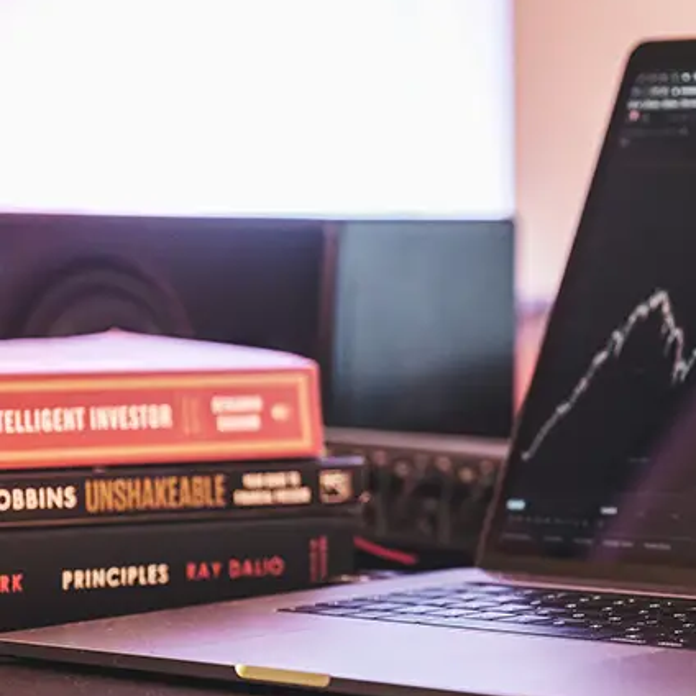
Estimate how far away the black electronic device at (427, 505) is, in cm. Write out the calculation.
Edges: (327, 448), (506, 448)
True span ≈ 9.5 cm
Span in the image = 506 − 327 = 179 px
Focal length ≈ 3000 px
Distance = focal length × true span ÷ span in the image = 3000 × 9.5 ÷ 179 = 159.2 cm
